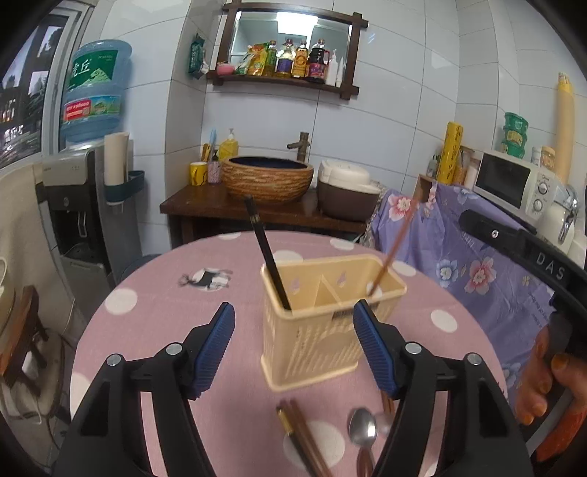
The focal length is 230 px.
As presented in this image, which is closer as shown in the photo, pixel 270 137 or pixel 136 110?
pixel 136 110

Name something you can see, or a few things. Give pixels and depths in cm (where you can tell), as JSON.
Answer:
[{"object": "metal spoon", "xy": [363, 435]}, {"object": "black chopstick", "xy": [267, 253]}, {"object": "cream utensil basket", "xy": [316, 323], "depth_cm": 18.3}]

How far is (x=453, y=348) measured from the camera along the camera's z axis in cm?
31.8

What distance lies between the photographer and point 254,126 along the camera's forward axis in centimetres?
103.3

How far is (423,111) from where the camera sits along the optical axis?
0.993m

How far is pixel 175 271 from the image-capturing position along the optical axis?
0.418 meters

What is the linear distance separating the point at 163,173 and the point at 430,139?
1.431m

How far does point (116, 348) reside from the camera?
9.12 inches

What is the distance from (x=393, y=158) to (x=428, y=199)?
0.309 metres

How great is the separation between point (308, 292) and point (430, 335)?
11.32 inches

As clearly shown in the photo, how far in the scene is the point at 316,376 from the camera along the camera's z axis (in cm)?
25.8

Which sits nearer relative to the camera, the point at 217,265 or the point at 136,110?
the point at 217,265

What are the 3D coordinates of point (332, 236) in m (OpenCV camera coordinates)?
(0.147, -0.038, 0.862)

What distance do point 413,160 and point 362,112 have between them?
428 mm

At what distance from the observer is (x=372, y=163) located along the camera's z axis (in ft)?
3.804

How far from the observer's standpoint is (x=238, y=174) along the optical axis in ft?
2.499

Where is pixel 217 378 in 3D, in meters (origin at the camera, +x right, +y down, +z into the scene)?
(-0.101, 0.173, 0.245)

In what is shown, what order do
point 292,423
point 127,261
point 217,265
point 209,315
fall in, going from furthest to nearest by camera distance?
point 127,261, point 217,265, point 209,315, point 292,423
